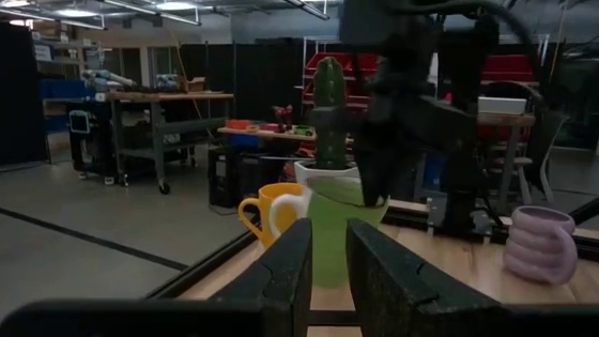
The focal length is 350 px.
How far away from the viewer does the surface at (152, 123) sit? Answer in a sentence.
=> The camera sees the surface at (152, 123) at a depth of 138.3 in.
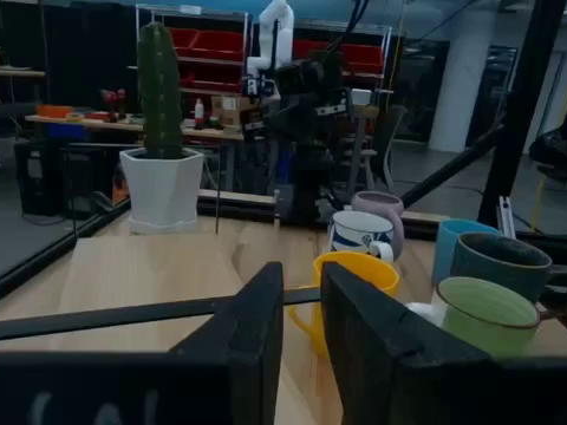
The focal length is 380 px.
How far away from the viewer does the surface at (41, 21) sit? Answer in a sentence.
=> The camera sees the surface at (41, 21) at a depth of 144.8 in.
